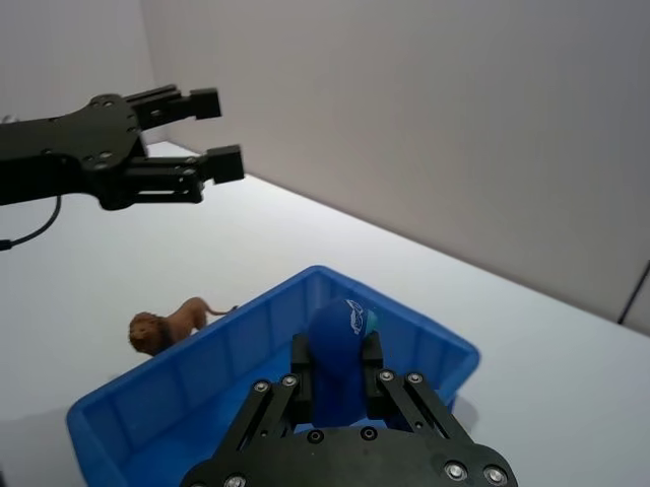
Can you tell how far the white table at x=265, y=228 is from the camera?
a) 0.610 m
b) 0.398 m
a
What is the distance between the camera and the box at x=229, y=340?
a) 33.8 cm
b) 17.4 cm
a
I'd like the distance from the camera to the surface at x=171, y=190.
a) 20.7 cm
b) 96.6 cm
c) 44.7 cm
a
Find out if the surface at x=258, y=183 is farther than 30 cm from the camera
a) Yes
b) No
a
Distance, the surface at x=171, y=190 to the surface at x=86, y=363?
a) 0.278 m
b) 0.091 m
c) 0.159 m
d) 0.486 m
a
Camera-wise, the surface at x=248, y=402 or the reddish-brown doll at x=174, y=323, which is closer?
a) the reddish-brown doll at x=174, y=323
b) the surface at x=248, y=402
b
